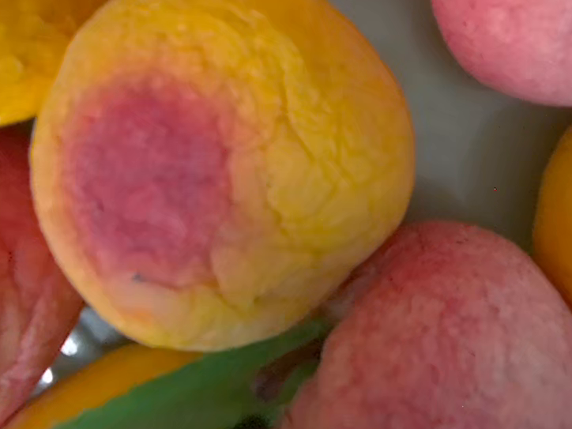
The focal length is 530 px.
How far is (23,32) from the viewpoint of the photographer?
9.1 centimetres

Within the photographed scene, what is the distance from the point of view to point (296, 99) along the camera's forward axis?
77 mm

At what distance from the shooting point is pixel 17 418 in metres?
0.12

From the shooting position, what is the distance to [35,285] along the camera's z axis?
4.33 inches

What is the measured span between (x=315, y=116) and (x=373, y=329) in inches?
1.29

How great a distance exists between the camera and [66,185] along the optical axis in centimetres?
8.4

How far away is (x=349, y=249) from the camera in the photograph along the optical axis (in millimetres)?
85

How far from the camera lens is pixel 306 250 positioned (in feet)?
0.27

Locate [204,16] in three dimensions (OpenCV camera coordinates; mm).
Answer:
(-11, -26, 77)

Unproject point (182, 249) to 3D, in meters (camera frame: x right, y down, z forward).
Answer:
(-0.013, 0.004, 0.081)

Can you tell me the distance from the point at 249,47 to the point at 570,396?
2.76 inches

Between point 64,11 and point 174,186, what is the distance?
0.04 meters

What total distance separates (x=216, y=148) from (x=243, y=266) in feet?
0.05

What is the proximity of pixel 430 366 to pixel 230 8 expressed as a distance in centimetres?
5.7

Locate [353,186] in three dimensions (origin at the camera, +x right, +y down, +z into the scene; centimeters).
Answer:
(1.0, -0.4, 8.1)

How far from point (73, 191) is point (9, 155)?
1.32 inches

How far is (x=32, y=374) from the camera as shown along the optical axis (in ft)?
0.38

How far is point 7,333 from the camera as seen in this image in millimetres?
109
